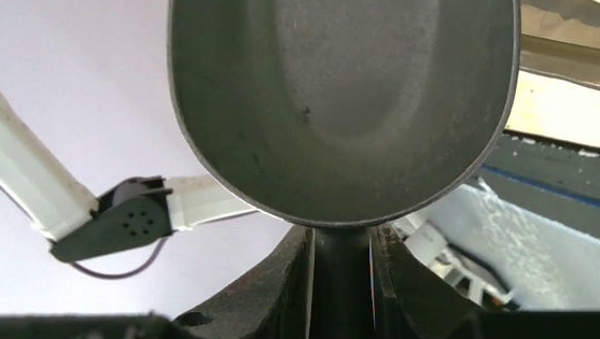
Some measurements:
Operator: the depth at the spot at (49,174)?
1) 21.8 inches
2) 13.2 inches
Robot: 1
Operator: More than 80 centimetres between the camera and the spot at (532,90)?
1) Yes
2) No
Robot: 2
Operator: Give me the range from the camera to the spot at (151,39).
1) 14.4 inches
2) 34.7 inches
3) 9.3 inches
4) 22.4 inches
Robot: 2
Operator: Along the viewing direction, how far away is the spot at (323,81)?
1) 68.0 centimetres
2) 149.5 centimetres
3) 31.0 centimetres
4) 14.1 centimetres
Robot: 4
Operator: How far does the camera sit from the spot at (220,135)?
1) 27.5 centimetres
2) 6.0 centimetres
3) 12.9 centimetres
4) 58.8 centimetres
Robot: 3
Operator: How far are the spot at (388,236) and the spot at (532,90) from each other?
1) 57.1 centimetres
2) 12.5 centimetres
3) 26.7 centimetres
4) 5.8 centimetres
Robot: 3
